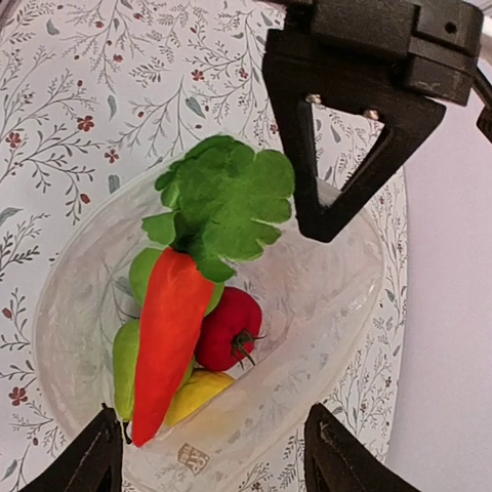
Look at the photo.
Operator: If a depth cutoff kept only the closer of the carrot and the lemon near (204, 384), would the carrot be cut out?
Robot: no
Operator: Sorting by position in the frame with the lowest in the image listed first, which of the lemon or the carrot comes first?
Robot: the lemon
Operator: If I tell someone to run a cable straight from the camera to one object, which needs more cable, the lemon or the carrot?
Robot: the lemon
